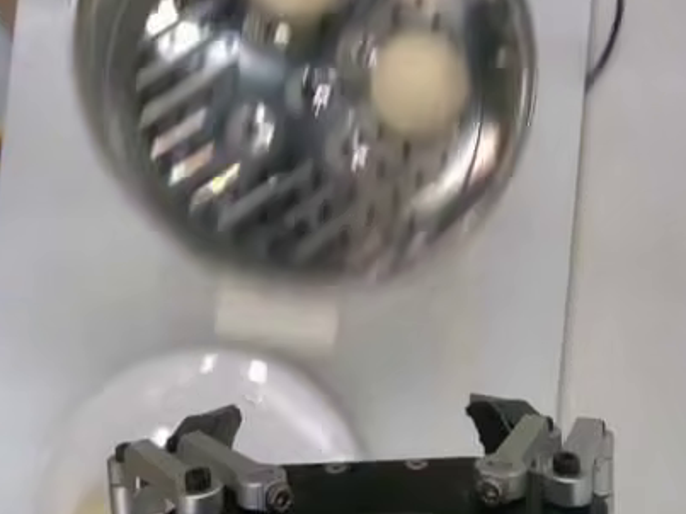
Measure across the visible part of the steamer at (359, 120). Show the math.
Real size ≈ 29.2 cm
Edges: (91, 120), (528, 120)
Apparent size = 528 - 91 = 437 px
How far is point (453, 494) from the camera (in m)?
0.15
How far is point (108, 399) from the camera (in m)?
0.52
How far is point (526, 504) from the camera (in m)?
0.15
